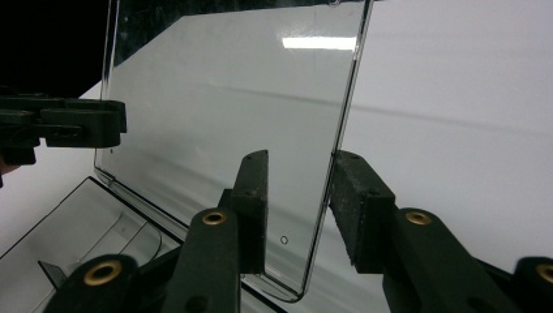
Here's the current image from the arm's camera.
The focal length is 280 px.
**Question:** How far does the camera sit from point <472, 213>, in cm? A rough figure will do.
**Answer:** 15

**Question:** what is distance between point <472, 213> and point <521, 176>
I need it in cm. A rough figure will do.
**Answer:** 3

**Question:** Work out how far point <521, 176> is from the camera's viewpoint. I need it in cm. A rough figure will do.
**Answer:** 15

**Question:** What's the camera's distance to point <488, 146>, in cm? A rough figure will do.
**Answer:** 17

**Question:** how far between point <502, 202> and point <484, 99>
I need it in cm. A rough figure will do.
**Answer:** 8

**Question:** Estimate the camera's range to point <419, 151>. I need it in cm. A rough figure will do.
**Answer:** 18

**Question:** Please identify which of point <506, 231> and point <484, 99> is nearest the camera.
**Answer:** point <506, 231>

